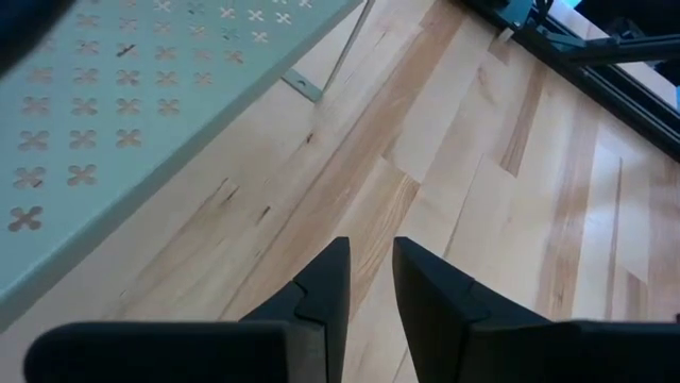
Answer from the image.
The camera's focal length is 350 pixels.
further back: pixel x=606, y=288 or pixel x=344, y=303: pixel x=606, y=288
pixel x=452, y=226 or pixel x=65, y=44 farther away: pixel x=452, y=226
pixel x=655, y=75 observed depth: 53.8 cm
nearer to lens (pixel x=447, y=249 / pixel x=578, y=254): pixel x=447, y=249
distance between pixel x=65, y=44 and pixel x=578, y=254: 41.1 cm
